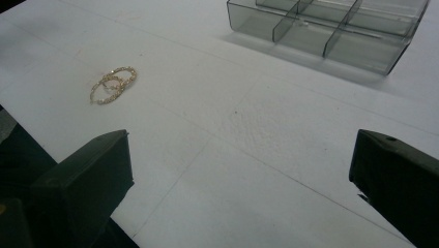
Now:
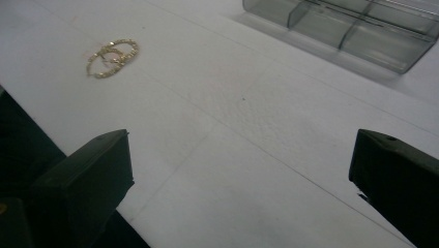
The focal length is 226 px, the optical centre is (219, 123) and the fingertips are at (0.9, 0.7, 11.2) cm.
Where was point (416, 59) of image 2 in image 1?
[396, 60]
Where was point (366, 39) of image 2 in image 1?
[348, 46]
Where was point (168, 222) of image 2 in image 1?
[168, 235]
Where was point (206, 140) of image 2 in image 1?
[202, 153]
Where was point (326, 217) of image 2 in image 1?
[322, 220]
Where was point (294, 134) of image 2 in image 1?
[286, 141]
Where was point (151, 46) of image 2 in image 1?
[148, 71]
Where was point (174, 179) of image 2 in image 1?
[173, 193]
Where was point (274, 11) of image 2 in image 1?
[260, 29]
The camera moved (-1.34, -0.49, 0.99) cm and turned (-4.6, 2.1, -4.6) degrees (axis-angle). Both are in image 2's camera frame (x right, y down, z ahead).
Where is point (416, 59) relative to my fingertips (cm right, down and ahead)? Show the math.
In image 1: (396, 60)
Lens distortion: small
Corrected for the turn = (396, 60) rotated by (4.6, -2.1, 4.6) degrees = (392, 56)
Parallax in x = 392 - 416 = -24 px
Pixels from centre = 392 - 219 = 173 px
Depth = (focal length × move right - pixels from centre × move ahead) / parallax = (226 × (-1.34) - 173 × 0.99) / (-24) = (-302.84 - 171.27) / (-24) = -474.11 / (-24) = 19.8 cm
Right of the camera ≈ 17.5 cm
Down from the camera ≈ -5.7 cm
Offset = (right, down, depth) - fingertips = (17.5, -5.7, 19.8) - (0.9, 0.7, 11.2) = (16.6, -6.4, 8.6) cm
If I closed now, would that point be between the fingertips? no
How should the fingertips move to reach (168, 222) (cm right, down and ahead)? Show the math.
In image 1: (168, 235)
Lens distortion: small
Corrected for the turn = (168, 235) rotated by (4.6, -2.1, 4.6) degrees = (153, 210)
Parallax in x = 153 - 168 = -15 px
Pixels from centre = 153 - 219 = -66 px
Depth = (focal length × move right - pixels from centre × move ahead) / parallax = (226 × (-1.34) - (-66) × 0.99) / (-15) = (-302.84 - (-65.34)) / (-15) = -237.5 / (-15) = 15.8 cm
Right of the camera = (x - centre x) × depth / focal length = (168 - 219) × 15.8 / 226 = -3.6 cm
Down from the camera = (y - centre y) × depth / focal length = (222 - 123) × 15.8 / 226 = 6.9 cm
Offset = (right, down, depth) - fingertips = (-3.6, 6.9, 15.8) - (0.9, 0.7, 11.2) = (-4.5, 6.2, 4.6) cm
If I closed now, would that point be between the fingertips? no
